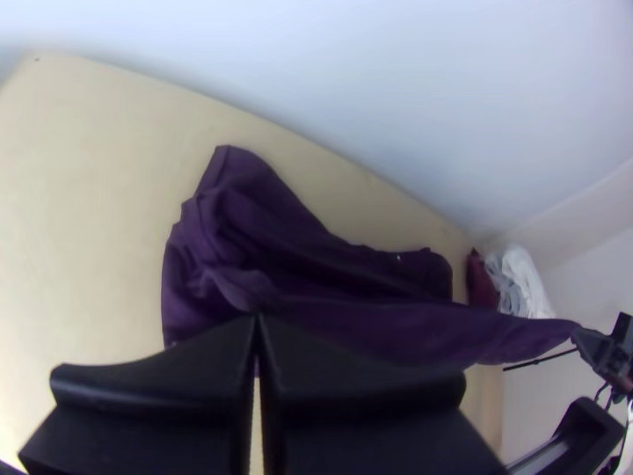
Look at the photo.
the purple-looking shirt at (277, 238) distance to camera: 34.1 centimetres
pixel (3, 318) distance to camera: 14.2 centimetres
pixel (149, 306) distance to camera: 24.0 centimetres
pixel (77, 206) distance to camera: 22.4 centimetres
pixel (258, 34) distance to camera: 41.6 centimetres
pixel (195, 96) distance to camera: 37.9 centimetres
